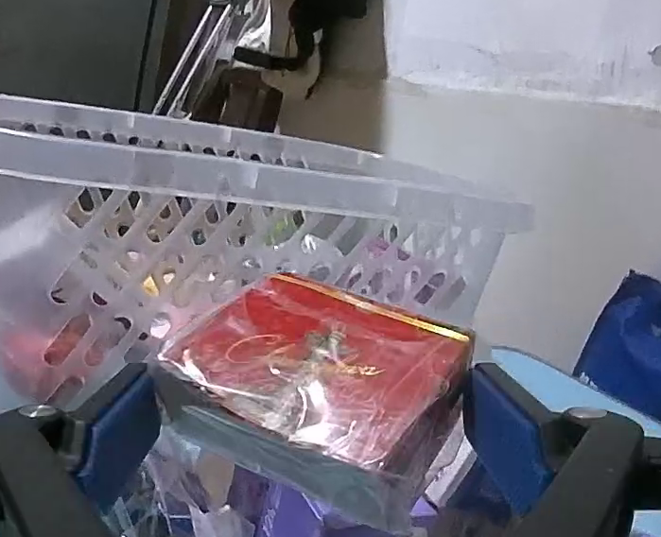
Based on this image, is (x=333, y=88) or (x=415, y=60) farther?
(x=333, y=88)

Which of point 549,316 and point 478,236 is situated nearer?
point 478,236

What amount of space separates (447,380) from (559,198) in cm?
90.6

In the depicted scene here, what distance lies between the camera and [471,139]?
3.767 ft

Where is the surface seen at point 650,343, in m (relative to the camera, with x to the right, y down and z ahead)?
(0.362, 0.089, 0.742)

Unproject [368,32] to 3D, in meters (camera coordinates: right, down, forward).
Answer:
(0.080, -0.483, 1.395)

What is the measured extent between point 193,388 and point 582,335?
894mm

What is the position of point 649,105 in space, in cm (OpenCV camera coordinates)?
(42.9, -21.2, 86.1)

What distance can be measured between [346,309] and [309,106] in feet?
4.764

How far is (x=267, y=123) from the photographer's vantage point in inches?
65.31

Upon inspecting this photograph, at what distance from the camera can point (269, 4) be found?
1377mm

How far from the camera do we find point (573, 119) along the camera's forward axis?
96.8 centimetres

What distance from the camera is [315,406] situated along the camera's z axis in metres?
0.142

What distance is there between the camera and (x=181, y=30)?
100.76 inches

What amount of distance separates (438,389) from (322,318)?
3.4 cm

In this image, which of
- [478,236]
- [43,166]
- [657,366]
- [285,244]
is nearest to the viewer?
[43,166]

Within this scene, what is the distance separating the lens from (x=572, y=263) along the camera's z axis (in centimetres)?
96.9

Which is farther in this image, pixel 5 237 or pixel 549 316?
pixel 549 316

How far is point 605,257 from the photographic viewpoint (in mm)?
920

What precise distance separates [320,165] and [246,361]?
33.6 cm

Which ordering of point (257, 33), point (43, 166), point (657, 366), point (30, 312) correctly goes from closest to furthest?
point (43, 166) < point (30, 312) < point (657, 366) < point (257, 33)

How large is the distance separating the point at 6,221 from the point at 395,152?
1.126 meters

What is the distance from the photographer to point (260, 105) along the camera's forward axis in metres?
1.642
